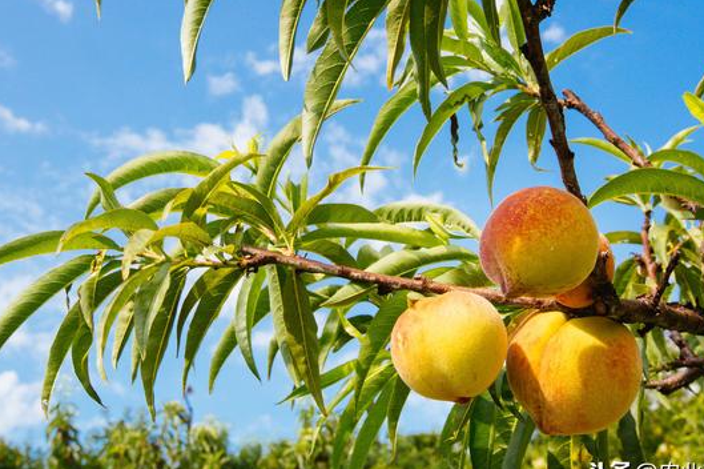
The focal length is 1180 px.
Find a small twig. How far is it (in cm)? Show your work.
Location: (604, 128)
Edge pixels: (562, 91), (650, 165)
Size in the image = sqrt((650 - 562)^2 + (165 - 91)^2) = 115 px
Actual size ≈ 7.8 cm
Distance = focal length * actual size / size in the image = 1180 * 7.8 / 115 = 80.0 cm
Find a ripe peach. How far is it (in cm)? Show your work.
Location: (574, 372)
Edge pixels: (507, 356), (638, 388)
Size in the image = sqrt((638 - 507)^2 + (388 - 356)^2) = 135 px
Actual size ≈ 6.6 cm
Distance = focal length * actual size / size in the image = 1180 * 6.6 / 135 = 57.7 cm
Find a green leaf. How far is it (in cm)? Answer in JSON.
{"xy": [338, 63], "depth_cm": 60.9}
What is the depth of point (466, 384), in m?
0.563
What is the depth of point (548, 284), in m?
0.557
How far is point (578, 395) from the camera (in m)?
0.570
